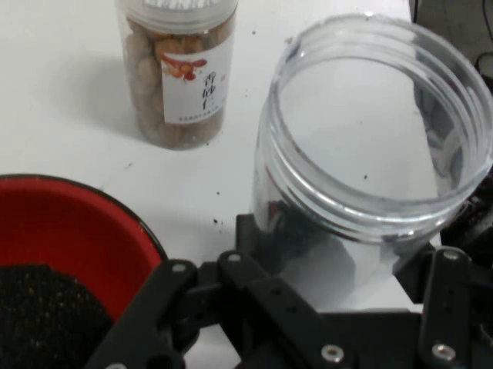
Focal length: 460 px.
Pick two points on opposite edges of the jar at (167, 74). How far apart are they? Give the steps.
Real size ≈ 6.0 cm
Opposite edges: (127, 74), (229, 74)
Size in pixels = 229 − 127 = 102 px
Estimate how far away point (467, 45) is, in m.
1.21
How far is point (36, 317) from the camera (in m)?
0.24
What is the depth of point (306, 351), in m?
0.09
